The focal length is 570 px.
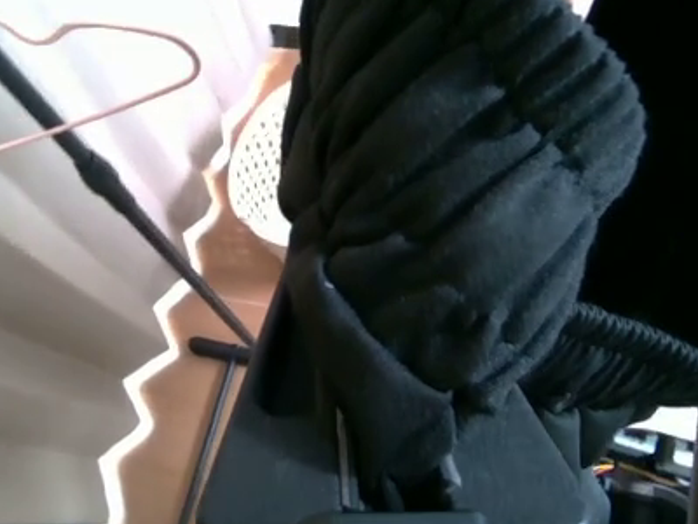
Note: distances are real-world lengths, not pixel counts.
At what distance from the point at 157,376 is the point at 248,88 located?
0.71m

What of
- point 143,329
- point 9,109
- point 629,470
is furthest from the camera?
point 143,329

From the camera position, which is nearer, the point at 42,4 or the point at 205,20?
the point at 42,4

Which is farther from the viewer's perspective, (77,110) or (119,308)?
(119,308)

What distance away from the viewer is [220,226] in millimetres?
1395

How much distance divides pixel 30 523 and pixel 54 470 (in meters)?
0.10

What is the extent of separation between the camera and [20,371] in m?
0.90

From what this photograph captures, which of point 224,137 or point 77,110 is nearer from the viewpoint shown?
point 77,110

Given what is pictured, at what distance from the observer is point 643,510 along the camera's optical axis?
2.976 ft

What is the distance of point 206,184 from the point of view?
4.208 feet

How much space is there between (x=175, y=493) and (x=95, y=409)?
288 millimetres

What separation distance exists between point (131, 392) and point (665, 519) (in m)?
1.03

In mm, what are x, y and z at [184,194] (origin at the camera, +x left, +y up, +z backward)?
(355, 145, -1201)

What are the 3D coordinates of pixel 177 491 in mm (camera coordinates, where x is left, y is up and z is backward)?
(388, -517, -1247)

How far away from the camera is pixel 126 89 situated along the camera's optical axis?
3.133 ft

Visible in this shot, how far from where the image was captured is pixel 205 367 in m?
1.37

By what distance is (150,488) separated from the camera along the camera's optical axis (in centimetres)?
126.0

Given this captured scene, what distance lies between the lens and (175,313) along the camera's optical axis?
1303 mm

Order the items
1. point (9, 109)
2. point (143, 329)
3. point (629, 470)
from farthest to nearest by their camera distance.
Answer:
point (143, 329) > point (629, 470) > point (9, 109)

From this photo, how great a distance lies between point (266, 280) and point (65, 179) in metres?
0.63

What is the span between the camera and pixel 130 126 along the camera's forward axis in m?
0.99

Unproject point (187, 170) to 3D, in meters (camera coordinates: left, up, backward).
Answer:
(0.345, 0.196, -1.192)

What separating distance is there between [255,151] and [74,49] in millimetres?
529
